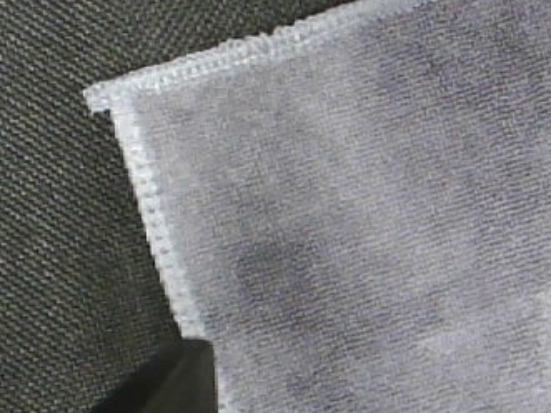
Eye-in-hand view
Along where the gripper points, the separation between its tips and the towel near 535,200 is 81mm.
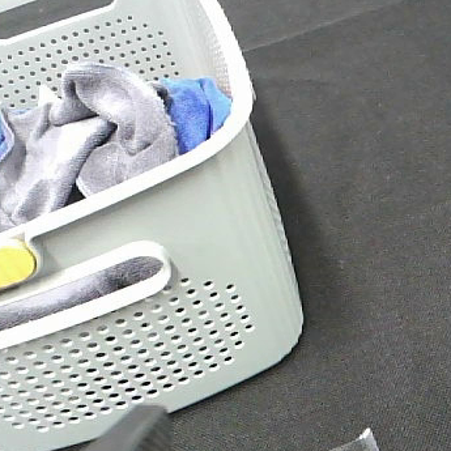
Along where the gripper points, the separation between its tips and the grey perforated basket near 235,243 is 233mm.
